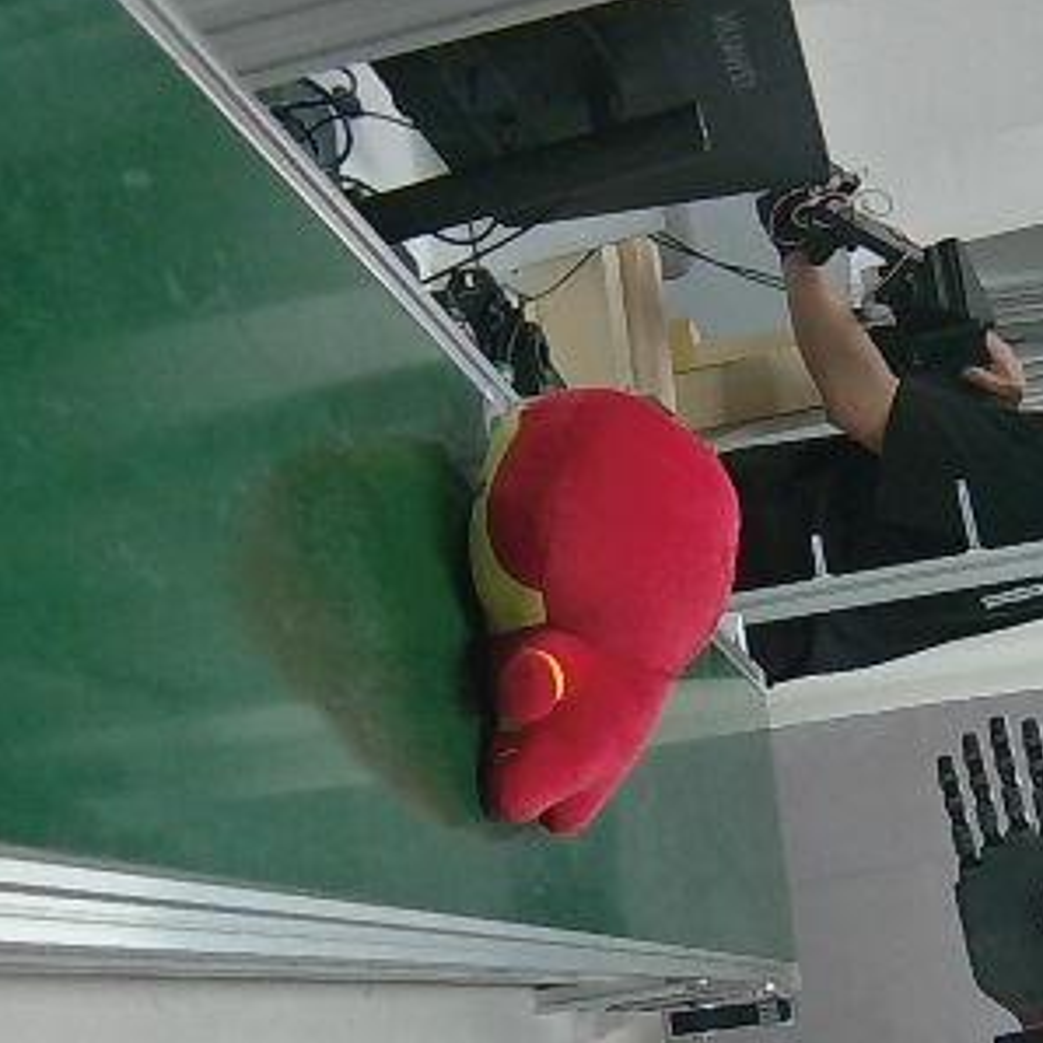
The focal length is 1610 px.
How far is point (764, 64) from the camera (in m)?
1.262
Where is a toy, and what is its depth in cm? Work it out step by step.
Location: (603, 537)
Edge pixels: (603, 390), (603, 803)
Apparent size = 803 − 390 = 413 px
Actual size ≈ 18.5 cm
Depth = focal length × actual size ÷ apparent size = 1610 × 18.5 ÷ 413 = 72.1 cm
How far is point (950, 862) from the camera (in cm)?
170.6
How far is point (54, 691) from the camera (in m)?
0.366
